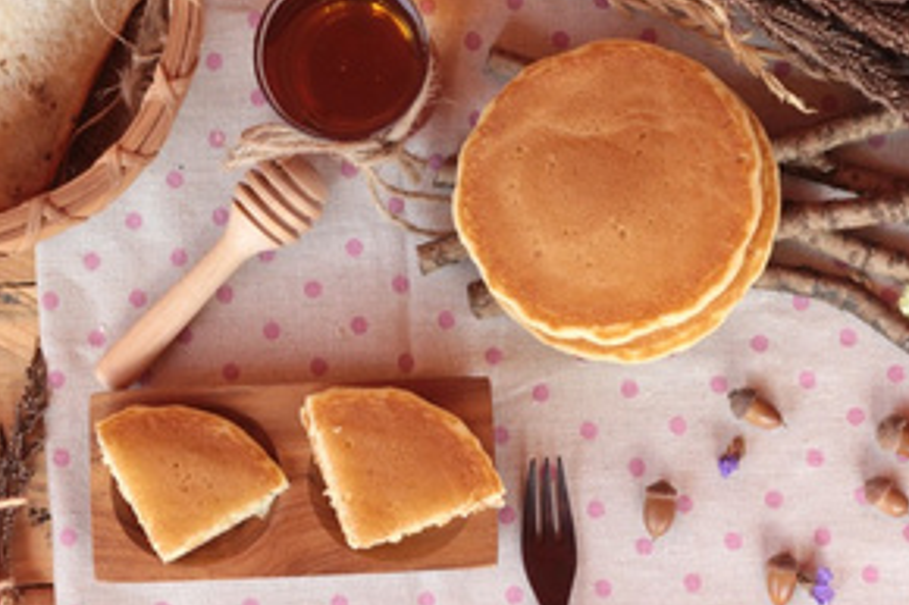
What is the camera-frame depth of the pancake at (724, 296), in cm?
78.8
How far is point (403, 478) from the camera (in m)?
0.792
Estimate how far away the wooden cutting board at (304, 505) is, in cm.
80.6
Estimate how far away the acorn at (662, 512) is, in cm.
81.5
